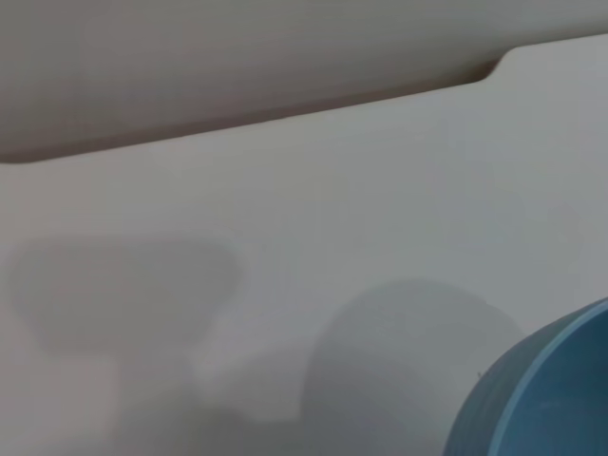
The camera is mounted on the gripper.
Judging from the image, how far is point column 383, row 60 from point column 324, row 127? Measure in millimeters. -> 87 mm
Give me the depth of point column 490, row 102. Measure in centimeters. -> 40.5 cm
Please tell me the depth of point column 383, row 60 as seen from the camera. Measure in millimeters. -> 404 mm
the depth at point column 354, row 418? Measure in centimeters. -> 27.0 cm
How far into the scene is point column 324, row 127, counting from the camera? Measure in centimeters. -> 35.3 cm
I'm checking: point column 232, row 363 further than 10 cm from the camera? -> yes
